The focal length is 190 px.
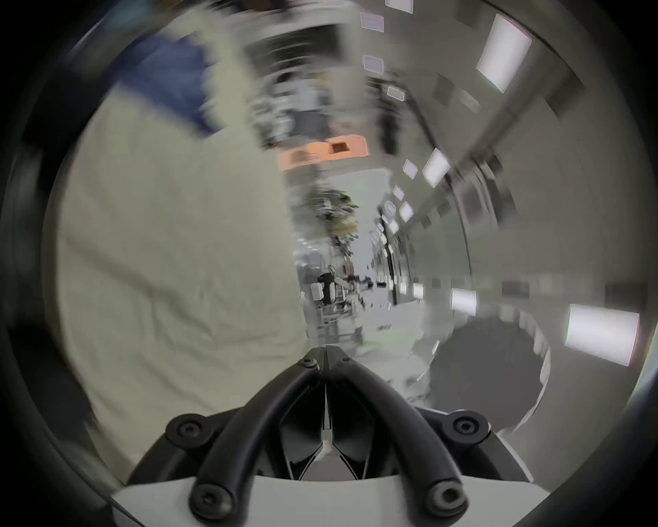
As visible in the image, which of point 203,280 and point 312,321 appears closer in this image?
point 203,280

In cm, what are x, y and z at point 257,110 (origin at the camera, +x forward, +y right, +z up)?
(80.7, -39.7, 84.2)

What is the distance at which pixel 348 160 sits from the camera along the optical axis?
6900 mm

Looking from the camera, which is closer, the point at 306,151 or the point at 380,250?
the point at 306,151

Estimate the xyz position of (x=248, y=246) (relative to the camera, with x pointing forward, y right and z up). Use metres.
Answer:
(0.626, -0.276, 0.060)

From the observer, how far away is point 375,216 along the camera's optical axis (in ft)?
24.972

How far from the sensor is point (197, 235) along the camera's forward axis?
379 mm

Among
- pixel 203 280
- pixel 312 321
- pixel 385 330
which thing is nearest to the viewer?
pixel 203 280

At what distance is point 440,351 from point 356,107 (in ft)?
27.507

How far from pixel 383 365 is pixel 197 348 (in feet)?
10.954

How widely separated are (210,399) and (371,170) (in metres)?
7.917

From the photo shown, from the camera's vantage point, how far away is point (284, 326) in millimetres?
842

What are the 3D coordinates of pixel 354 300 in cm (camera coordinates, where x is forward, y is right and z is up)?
(438.5, 57.4, -82.2)

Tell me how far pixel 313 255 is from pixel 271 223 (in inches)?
140.84

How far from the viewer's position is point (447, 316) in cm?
583.8

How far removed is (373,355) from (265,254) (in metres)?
3.602

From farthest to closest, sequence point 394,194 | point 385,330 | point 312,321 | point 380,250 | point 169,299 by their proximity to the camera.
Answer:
point 380,250, point 394,194, point 385,330, point 312,321, point 169,299

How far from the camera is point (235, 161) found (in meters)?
0.575

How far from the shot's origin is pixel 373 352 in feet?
12.211

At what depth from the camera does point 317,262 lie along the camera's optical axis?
476.7cm

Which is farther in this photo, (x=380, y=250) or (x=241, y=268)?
(x=380, y=250)

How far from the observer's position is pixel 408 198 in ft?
23.721

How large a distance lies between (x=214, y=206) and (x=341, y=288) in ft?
13.945
